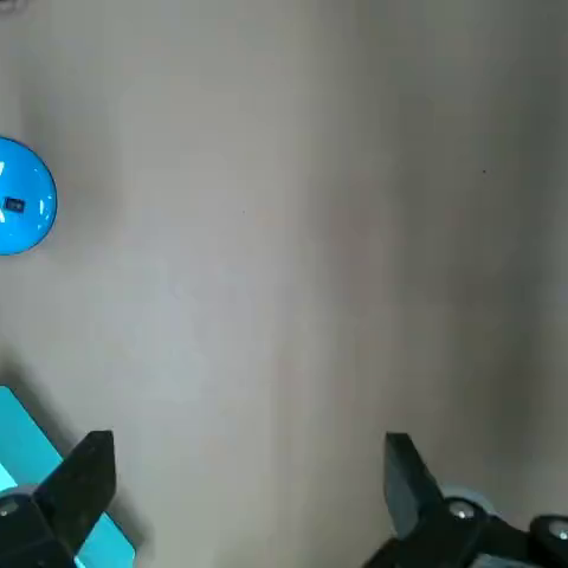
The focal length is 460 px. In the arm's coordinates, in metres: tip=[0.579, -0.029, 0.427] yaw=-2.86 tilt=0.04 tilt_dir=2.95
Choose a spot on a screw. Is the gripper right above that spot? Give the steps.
Screw: at (560, 527)
Spot straight below the gripper: (262, 280)
Error right in the picture ≈ 0.062 m
Error up in the picture ≈ 0.013 m, ignoring height (the point only appears below the landing spot because of the viewpoint)
Picture right, in the arm's axes = (cos(yaw), sin(yaw)) = (cos(-2.86), sin(-2.86)) = (-0.961, -0.278)
Picture up, in the arm's axes = (-sin(yaw), cos(yaw)) = (0.278, -0.961)
Move = error right · picture right + error up · picture up = 0.062 · (-0.961, -0.278) + 0.013 · (0.278, -0.961) = (-0.056, -0.030) m
New position = tip + move = (0.579, -0.029) + (-0.056, -0.030) = (0.523, -0.059) m
Length of the move = √((-0.056)² + (-0.030)²) = 0.064 m
Lined up (within 0.02 m)? 0.064 ≥ 0.02, so no
